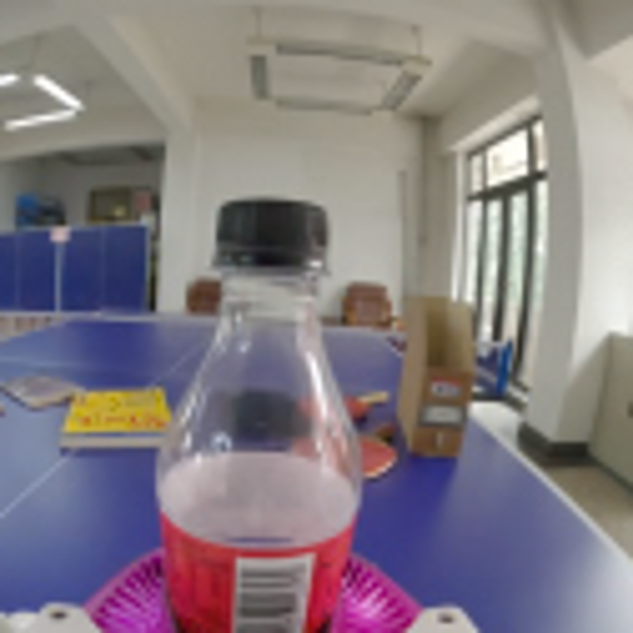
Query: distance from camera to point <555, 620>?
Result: 28 centimeters
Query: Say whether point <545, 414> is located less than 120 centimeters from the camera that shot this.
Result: no
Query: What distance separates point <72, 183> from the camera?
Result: 792 centimeters
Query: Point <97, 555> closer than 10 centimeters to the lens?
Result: no
